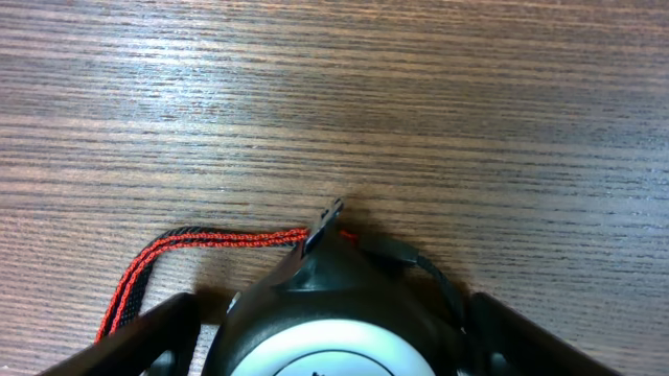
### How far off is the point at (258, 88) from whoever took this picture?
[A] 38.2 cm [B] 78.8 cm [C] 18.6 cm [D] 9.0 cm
D

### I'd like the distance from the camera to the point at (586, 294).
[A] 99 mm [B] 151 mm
A

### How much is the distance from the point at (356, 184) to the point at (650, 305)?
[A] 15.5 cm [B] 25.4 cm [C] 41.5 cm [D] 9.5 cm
D

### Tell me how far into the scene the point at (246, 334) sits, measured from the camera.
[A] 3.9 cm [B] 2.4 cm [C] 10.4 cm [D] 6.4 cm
D

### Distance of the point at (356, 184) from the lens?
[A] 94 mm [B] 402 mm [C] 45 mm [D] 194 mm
A

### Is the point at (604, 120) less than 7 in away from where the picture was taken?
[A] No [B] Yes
B

